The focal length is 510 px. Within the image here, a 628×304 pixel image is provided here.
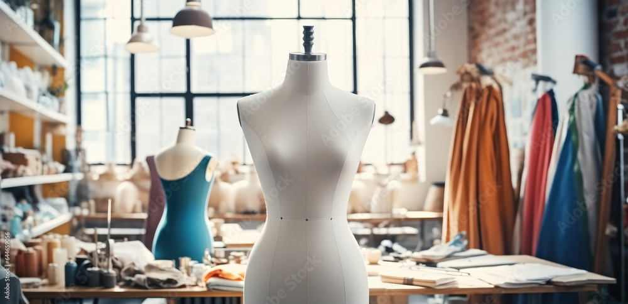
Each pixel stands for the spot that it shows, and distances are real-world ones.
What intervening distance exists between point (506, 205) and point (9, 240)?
2899 mm

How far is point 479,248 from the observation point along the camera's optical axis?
134 inches

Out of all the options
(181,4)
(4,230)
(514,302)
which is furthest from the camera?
(181,4)

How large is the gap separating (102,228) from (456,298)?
3.60 metres

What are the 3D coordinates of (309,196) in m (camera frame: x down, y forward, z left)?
(0.14, 1.55, 0.01)

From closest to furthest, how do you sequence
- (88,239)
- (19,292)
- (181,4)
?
(19,292) → (88,239) → (181,4)

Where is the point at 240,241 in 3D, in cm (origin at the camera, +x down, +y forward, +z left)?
(62, 356, 51)

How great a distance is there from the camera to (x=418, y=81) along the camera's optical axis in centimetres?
572

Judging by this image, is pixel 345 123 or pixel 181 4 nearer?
pixel 345 123

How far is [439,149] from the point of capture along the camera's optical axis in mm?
5566

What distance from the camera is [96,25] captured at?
5.77m

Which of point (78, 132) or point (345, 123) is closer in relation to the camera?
point (345, 123)

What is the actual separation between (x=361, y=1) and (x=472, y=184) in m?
3.18

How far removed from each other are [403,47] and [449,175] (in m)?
2.71

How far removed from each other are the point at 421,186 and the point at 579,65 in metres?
2.79

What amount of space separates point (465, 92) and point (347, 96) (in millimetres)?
2220

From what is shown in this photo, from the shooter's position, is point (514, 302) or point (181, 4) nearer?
point (514, 302)

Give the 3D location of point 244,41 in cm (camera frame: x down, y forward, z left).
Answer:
(-127, 583, 79)

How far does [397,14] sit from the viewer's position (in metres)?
5.89

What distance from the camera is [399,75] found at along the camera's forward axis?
19.4ft

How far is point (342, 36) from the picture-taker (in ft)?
19.3

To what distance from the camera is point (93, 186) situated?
5.26 metres

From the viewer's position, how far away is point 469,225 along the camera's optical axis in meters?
3.39
